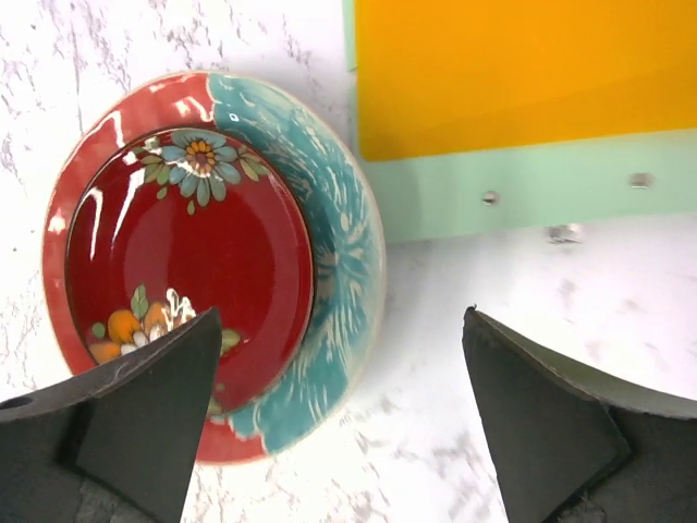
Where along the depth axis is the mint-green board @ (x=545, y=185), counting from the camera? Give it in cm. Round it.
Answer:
Approximately 22 cm
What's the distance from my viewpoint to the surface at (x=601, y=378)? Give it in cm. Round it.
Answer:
Approximately 9 cm
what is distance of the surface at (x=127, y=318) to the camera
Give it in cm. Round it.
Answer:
Approximately 25 cm
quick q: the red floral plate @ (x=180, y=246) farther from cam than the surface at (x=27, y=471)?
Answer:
Yes
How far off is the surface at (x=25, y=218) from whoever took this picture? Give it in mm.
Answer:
Approximately 322 mm
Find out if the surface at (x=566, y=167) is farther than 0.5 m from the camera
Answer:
No
